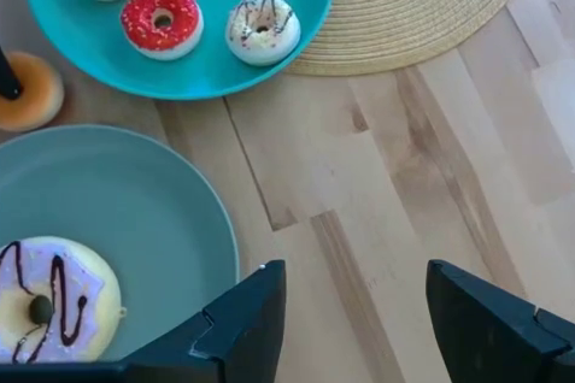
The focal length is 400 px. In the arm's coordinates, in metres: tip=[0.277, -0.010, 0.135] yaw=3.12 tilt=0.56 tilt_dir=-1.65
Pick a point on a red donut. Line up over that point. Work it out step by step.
Red donut: pixel (162, 23)
Going straight down, the gripper lands at: (334, 291)
Gap right in the picture ≈ -0.117 m
Gap up in the picture ≈ 0.174 m
Picture right, in the arm's axes = (cos(yaw), sin(yaw)) = (cos(3.12), sin(3.12)) = (-1.000, 0.022)
Picture up, in the arm's axes = (-sin(yaw), cos(yaw)) = (-0.022, -1.000)
Move = gap right × picture right + gap up × picture up = -0.117 × (-1.000, 0.022) + 0.174 × (-0.022, -1.000) = (0.113, -0.177) m
New position = tip + move = (0.277, -0.010) + (0.113, -0.177) = (0.390, -0.187) m
Distance to move = √(0.113² + (-0.177)²) = 0.210 m
Lined up already (within 0.02 m)? 0.210 ≥ 0.02, so no
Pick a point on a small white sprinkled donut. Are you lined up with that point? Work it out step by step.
Small white sprinkled donut: pixel (263, 24)
Going straight down, the gripper lands at: (334, 291)
Gap right in the picture ≈ -0.049 m
Gap up in the picture ≈ 0.169 m
Picture right, in the arm's axes = (cos(yaw), sin(yaw)) = (cos(3.12), sin(3.12)) = (-1.000, 0.022)
Picture up, in the arm's axes = (-sin(yaw), cos(yaw)) = (-0.022, -1.000)
Move = gap right × picture right + gap up × picture up = -0.049 × (-1.000, 0.022) + 0.169 × (-0.022, -1.000) = (0.045, -0.170) m
New position = tip + move = (0.277, -0.010) + (0.045, -0.170) = (0.322, -0.180) m
Distance to move = √(0.045² + (-0.170)²) = 0.176 m
Lined up (within 0.02 m)? 0.176 ≥ 0.02, so no
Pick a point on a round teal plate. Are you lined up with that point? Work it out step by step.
Round teal plate: pixel (86, 184)
Going straight down, the gripper lands at: (334, 291)
Gap right in the picture ≈ -0.158 m
Gap up in the picture ≈ 0.065 m
Picture right, in the arm's axes = (cos(yaw), sin(yaw)) = (cos(3.12), sin(3.12)) = (-1.000, 0.022)
Picture up, in the arm's axes = (-sin(yaw), cos(yaw)) = (-0.022, -1.000)
Move = gap right × picture right + gap up × picture up = -0.158 × (-1.000, 0.022) + 0.065 × (-0.022, -1.000) = (0.157, -0.068) m
New position = tip + move = (0.277, -0.010) + (0.157, -0.068) = (0.434, -0.078) m
Distance to move = √(0.157² + (-0.068)²) = 0.171 m
Lined up (within 0.02 m)? 0.171 ≥ 0.02, so no
